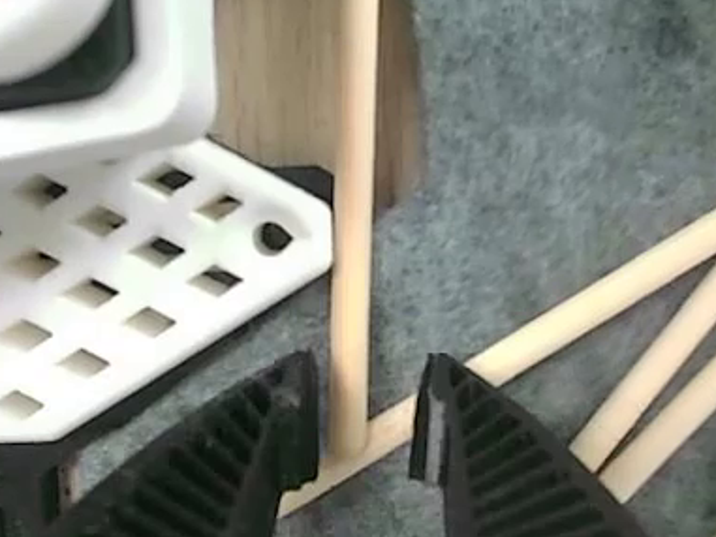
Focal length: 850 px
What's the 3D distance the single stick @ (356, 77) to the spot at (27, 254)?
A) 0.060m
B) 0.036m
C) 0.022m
A
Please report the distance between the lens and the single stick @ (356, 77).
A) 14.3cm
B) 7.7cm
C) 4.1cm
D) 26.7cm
A
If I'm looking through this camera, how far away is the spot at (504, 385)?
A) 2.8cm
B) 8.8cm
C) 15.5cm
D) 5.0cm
C
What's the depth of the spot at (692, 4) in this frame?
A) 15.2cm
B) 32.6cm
A
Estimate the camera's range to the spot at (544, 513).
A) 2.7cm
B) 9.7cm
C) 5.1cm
B
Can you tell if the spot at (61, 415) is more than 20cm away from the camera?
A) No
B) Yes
A
